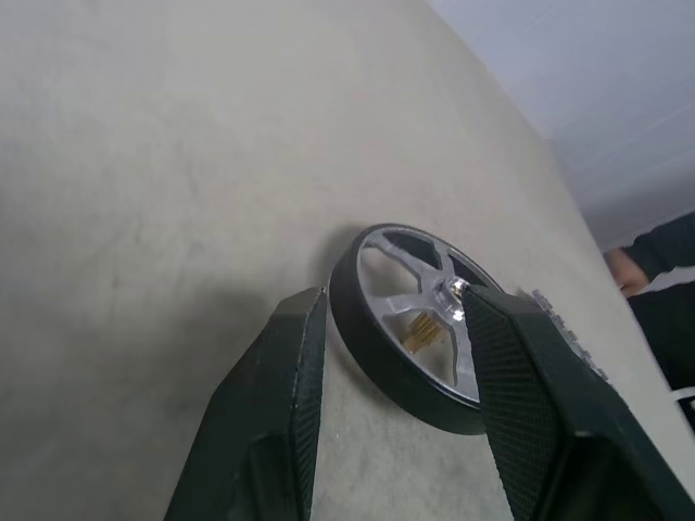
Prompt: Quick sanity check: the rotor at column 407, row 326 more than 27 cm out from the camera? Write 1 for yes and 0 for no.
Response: 0

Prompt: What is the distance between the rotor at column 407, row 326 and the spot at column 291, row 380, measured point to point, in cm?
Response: Best guess: 11.6 cm.

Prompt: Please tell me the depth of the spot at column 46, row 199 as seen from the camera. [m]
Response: That's 0.099 m.

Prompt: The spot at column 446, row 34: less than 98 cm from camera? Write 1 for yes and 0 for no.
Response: 1

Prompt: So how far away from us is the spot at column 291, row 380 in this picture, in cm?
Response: It's 6.6 cm away.

